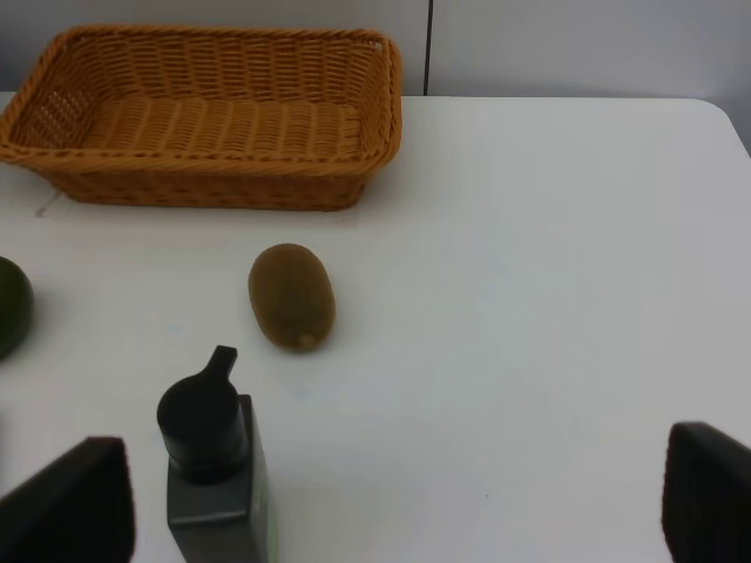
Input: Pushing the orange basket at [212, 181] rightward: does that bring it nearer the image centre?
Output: Yes.
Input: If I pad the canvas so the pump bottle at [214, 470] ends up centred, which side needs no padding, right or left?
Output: Right.
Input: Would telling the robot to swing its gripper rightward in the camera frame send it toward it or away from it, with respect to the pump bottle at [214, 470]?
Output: Away from it.
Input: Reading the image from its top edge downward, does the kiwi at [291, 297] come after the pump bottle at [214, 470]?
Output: No.
